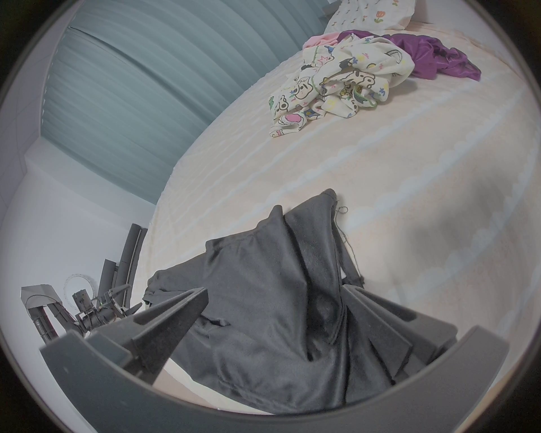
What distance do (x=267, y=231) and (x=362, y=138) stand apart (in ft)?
0.552

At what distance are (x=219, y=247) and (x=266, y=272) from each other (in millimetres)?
95

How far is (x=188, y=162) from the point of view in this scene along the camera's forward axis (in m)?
0.807

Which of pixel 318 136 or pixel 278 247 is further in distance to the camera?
pixel 318 136

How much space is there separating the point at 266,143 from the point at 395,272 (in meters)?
0.292

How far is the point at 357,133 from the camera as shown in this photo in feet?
0.517

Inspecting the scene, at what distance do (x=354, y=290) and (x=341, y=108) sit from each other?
240mm

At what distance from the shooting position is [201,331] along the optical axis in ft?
0.551

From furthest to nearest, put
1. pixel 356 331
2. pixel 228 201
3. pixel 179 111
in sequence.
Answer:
pixel 179 111 → pixel 228 201 → pixel 356 331

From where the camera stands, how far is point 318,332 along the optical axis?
0.097m

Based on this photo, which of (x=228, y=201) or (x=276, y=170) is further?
(x=228, y=201)

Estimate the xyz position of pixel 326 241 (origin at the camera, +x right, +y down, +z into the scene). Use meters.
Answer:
(0.052, 0.023, 0.128)

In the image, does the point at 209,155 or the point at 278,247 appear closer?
the point at 278,247

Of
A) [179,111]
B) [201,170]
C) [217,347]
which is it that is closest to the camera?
[217,347]

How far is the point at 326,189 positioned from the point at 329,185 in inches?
0.59

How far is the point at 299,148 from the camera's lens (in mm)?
212

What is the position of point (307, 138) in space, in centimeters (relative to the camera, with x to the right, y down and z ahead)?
(5.9, -12.3, 21.0)

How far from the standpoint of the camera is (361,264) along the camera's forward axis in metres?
0.108

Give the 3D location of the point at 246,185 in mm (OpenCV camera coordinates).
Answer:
(-42, -56, 258)

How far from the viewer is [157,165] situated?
1.547 meters

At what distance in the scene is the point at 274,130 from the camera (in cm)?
26.1

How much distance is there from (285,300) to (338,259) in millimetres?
64

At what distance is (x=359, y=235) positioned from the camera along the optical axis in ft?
0.391
